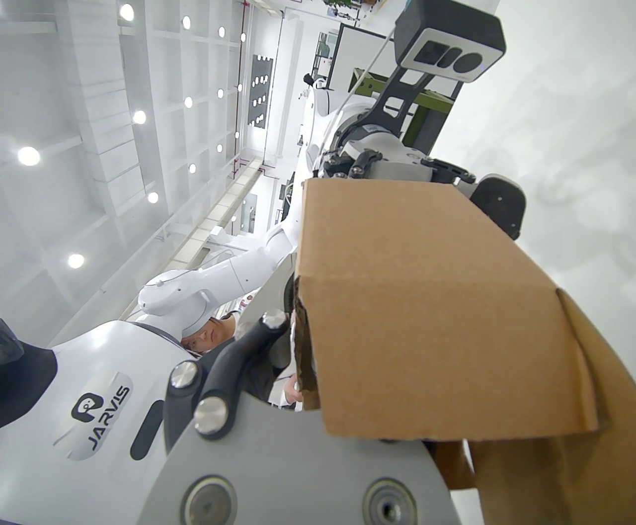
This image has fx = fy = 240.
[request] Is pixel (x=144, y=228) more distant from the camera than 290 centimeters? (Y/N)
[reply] Y
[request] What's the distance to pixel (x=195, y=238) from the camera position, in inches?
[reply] roughly 225.2 inches
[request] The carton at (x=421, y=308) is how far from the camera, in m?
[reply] roughly 0.063 meters
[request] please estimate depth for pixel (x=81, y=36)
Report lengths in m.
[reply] roughly 2.808 meters
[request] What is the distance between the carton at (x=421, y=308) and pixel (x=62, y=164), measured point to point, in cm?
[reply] roughly 508.2 centimeters
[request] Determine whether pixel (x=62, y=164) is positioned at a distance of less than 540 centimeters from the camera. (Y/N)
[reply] Y
